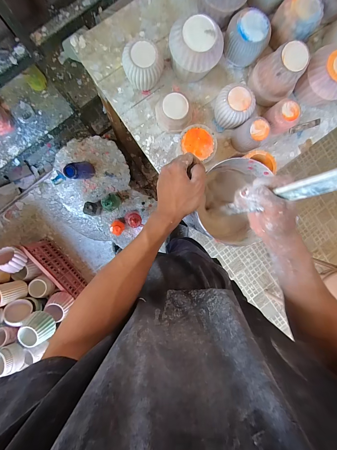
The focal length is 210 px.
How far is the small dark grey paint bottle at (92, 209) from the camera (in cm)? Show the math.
Opposite edges: (83, 208), (102, 208)
Real span ≈ 8.0 cm
Span in pixels = 102 − 83 = 19 px
Distance = focal length × real span ÷ span in pixels = 210 × 8.0 ÷ 19 = 88.4 cm
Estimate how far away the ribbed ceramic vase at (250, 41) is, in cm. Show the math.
Opposite edges: (247, 7), (247, 66)
Real span ≈ 15.3 cm
Span in pixels = 66 − 7 = 59 px
Distance = focal length × real span ÷ span in pixels = 210 × 15.3 ÷ 59 = 54.5 cm
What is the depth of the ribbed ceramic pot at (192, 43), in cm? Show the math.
Opposite edges: (196, 14), (196, 81)
Real span ≈ 16.8 cm
Span in pixels = 81 − 14 = 67 px
Distance = focal length × real span ÷ span in pixels = 210 × 16.8 ÷ 67 = 52.7 cm
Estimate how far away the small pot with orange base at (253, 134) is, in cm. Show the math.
Opposite edges: (233, 147), (268, 122)
Real span ≈ 11.6 cm
Span in pixels = √((268 − 233)² + (147 − 122)²) = 43 px
Distance = focal length × real span ÷ span in pixels = 210 × 11.6 ÷ 43 = 56.7 cm
